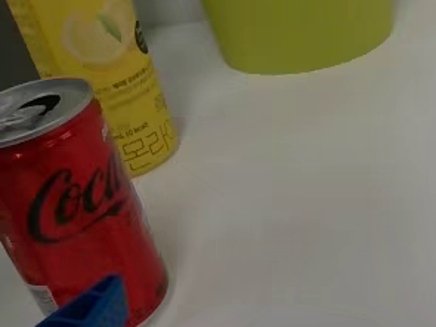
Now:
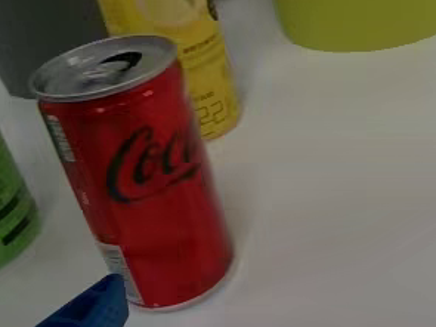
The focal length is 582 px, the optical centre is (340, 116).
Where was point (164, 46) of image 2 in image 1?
[82, 87]
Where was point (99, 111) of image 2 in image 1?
[17, 157]
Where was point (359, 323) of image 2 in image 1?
out of view
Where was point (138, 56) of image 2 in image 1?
[55, 99]
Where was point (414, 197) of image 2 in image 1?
[344, 214]
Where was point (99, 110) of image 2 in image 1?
[17, 156]
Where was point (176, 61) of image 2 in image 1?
[94, 101]
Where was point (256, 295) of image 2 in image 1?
[190, 322]
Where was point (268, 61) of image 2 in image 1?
[206, 87]
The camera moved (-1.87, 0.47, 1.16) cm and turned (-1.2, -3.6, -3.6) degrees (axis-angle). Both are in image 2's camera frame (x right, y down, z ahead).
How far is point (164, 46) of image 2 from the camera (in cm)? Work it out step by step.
Match in image 1: (82, 87)
Lens distortion: small
Corrected for the turn = (82, 87) rotated by (1.2, 3.6, 3.6) degrees = (127, 61)
Disparity in x = 127 - 164 = -37 px
Pixels from centre = 127 - 340 = -213 px
Depth = (focal length * move right - pixels from centre * move ahead) / disparity = (582 * (-1.87) - (-213) * 1.16) / (-37) = (-1088.34 - (-247.08)) / (-37) = -841.26 / (-37) = 22.7 cm
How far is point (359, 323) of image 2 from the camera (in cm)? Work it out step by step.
Match in image 1: out of view, so can't triangulate
Depth by eye: about 22.6 cm
